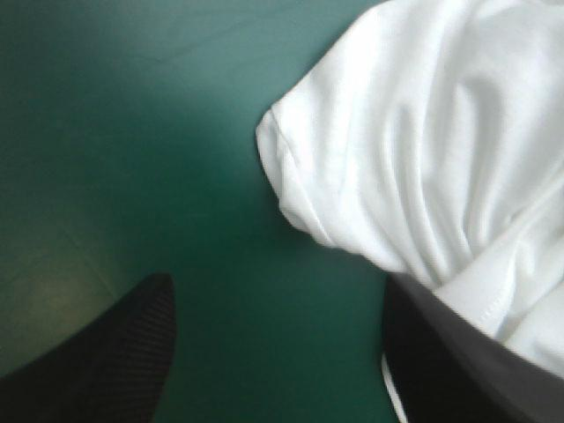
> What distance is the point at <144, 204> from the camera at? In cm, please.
16.7 cm
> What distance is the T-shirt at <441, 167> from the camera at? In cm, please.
17.0 cm
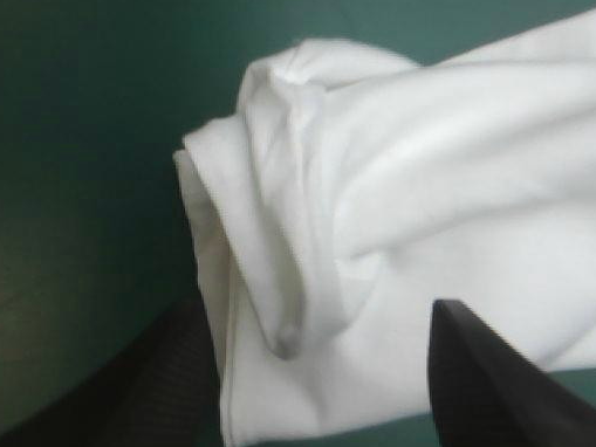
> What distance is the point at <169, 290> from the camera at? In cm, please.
21.4 cm
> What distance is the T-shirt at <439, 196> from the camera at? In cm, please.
20.2 cm
